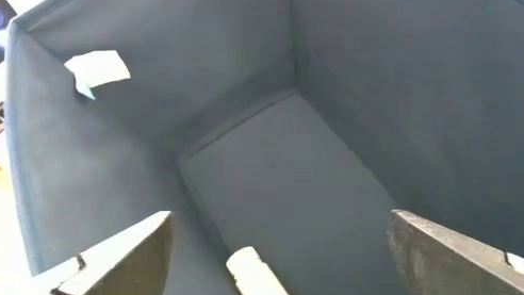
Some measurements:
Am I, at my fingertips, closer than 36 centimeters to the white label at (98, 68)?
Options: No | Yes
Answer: Yes
